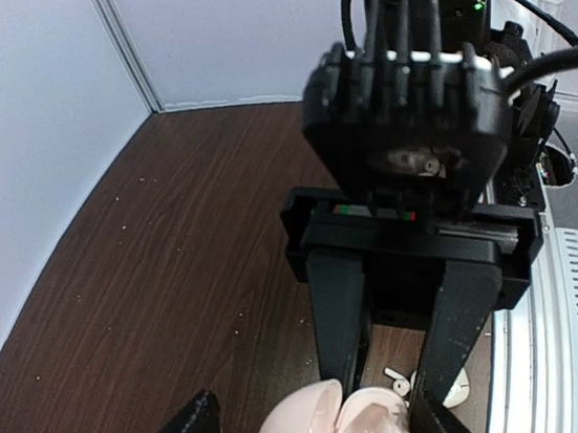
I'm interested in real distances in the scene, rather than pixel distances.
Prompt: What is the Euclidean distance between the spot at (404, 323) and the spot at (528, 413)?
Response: 234 mm

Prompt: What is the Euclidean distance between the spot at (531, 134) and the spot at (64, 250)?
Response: 753 mm

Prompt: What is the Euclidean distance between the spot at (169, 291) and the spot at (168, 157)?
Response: 300 mm

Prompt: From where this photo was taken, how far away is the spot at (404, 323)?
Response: 154 mm

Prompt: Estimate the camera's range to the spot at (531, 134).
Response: 356 mm

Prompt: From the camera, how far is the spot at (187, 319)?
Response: 408 mm

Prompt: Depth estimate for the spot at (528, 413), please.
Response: 242 mm

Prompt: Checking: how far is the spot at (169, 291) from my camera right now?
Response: 440 mm

